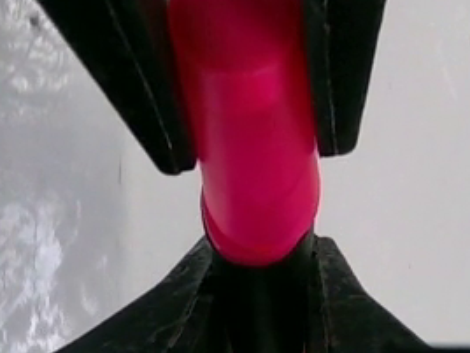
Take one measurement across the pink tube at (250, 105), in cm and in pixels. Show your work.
Physical size: about 1.5 cm
Endpoints: (188, 114), (309, 98)
Size in the image = sqrt((309 - 188)^2 + (114 - 98)^2) = 122 px
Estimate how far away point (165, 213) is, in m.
0.342
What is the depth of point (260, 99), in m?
0.082
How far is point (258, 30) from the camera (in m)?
0.077
